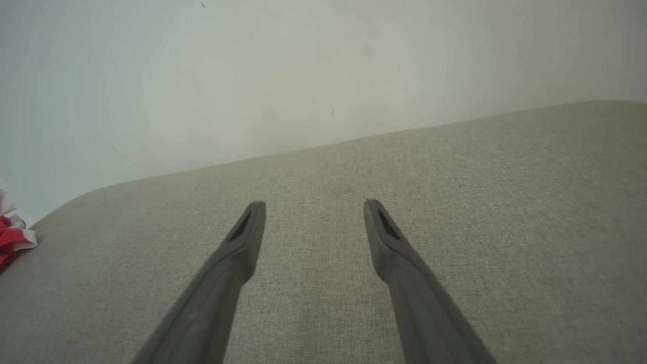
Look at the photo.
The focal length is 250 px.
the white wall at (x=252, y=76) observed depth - 47 centimetres
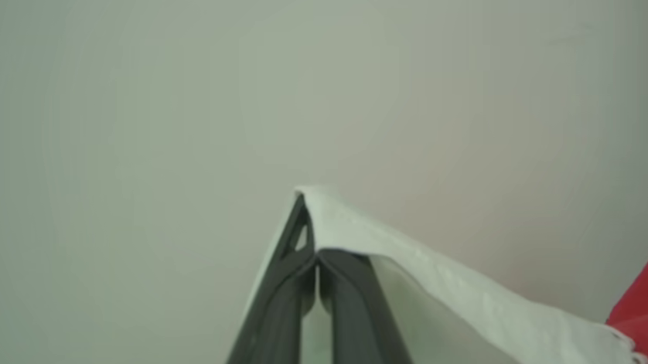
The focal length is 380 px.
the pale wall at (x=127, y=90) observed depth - 34 centimetres
